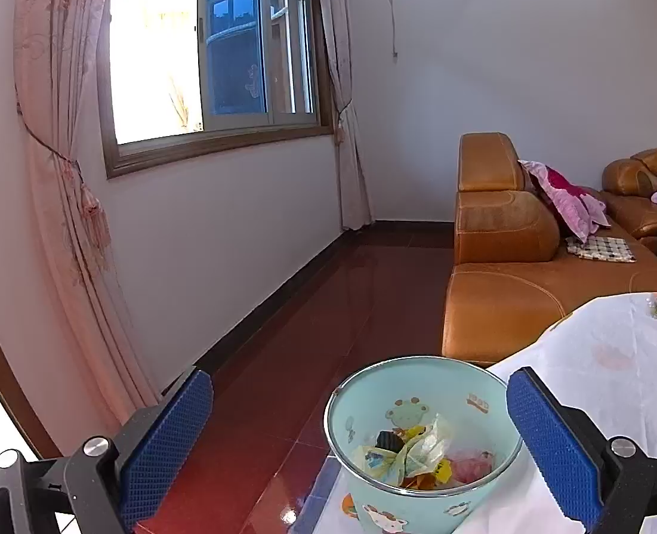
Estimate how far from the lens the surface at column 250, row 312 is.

Approx. 170.2cm

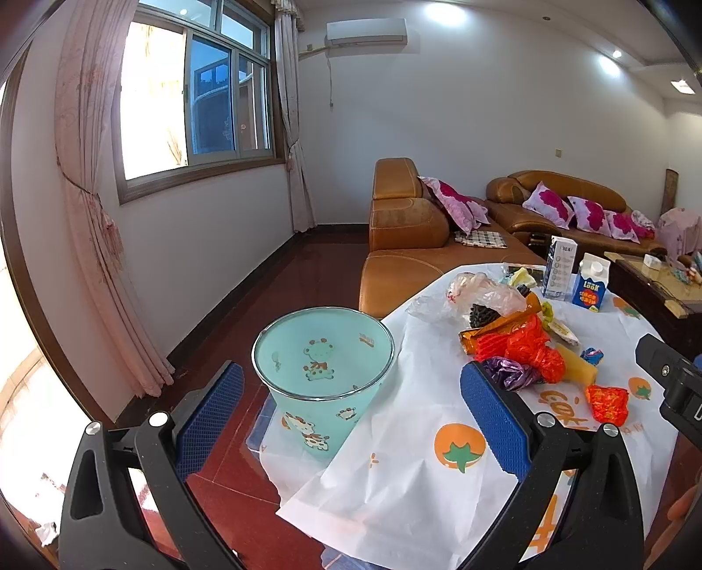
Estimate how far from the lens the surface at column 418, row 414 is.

Approx. 28.7cm

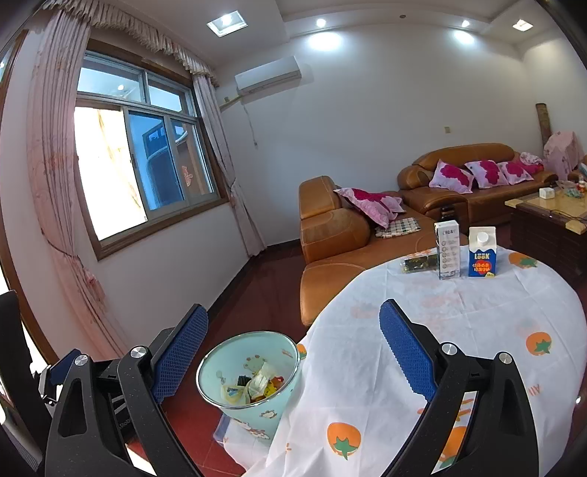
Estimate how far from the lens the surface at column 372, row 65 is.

Approx. 221.5cm

